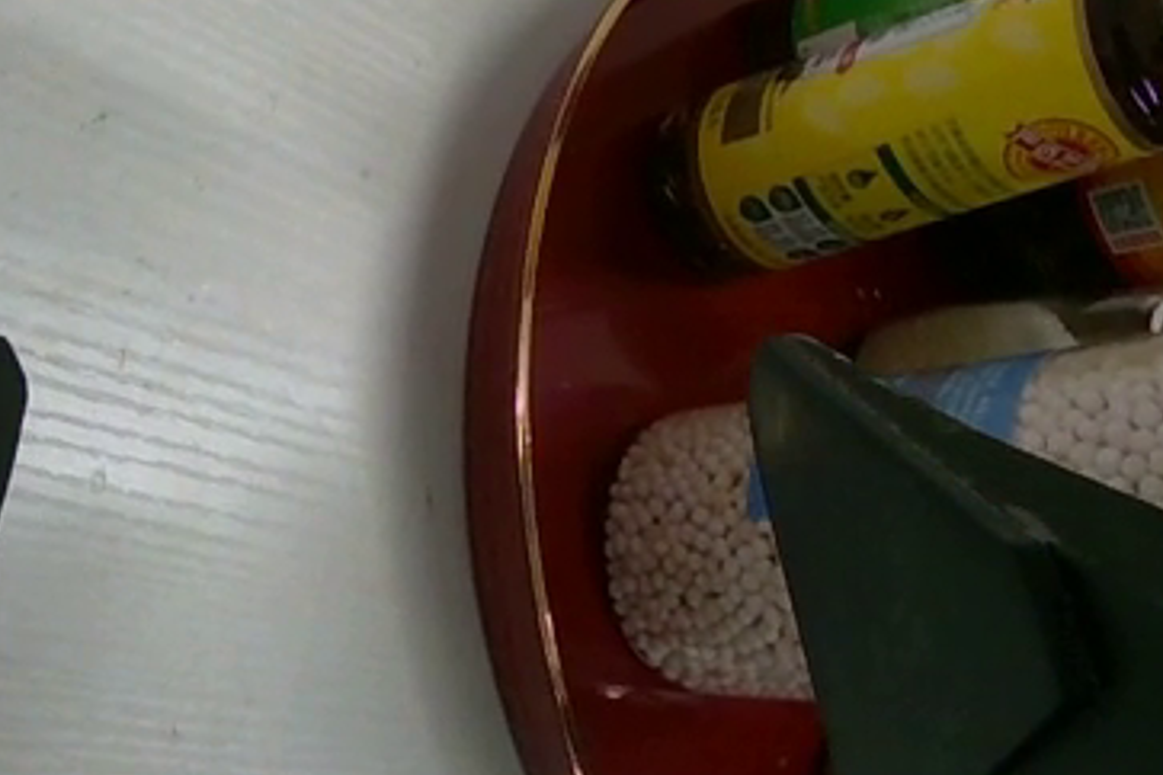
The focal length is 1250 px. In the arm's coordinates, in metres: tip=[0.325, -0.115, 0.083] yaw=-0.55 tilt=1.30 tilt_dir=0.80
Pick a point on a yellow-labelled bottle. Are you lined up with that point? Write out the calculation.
Yellow-labelled bottle: at (1042, 81)
Going straight down, the gripper lands at: (120, 446)
Gap right in the image ~ 0.120 m
Gap up in the image ~ 0.062 m
Image right, in the arm's axes = (cos(yaw), sin(yaw)) = (cos(-0.55), sin(-0.55)) = (0.853, -0.523)
Image up, in the arm's axes = (-sin(yaw), cos(yaw)) = (0.523, 0.853)
Move = gap right * image right + gap up * image up = 0.120 * (0.853, -0.523) + 0.062 * (0.523, 0.853) = (0.135, -0.010) m
New position = tip + move = (0.325, -0.115) + (0.135, -0.010) = (0.460, -0.125) m
Distance to move = sqrt(0.135**2 + (-0.010)**2) = 0.135 m
Lined up (within 0.02 m)? 0.135 >= 0.02, so no
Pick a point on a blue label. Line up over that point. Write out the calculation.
Blue label: at (978, 392)
Going straight down, the gripper lands at: (120, 446)
Gap right in the image ~ 0.107 m
Gap up in the image ~ 0.008 m
Image right, in the arm's axes = (cos(yaw), sin(yaw)) = (cos(-0.55), sin(-0.55)) = (0.853, -0.523)
Image up, in the arm's axes = (-sin(yaw), cos(yaw)) = (0.523, 0.853)
Move = gap right * image right + gap up * image up = 0.107 * (0.853, -0.523) + 0.008 * (0.523, 0.853) = (0.095, -0.049) m
New position = tip + move = (0.325, -0.115) + (0.095, -0.049) = (0.420, -0.164) m
Distance to move = sqrt(0.095**2 + (-0.049)**2) = 0.107 m
Lined up before moving (within 0.02 m)? 0.107 >= 0.02, so no
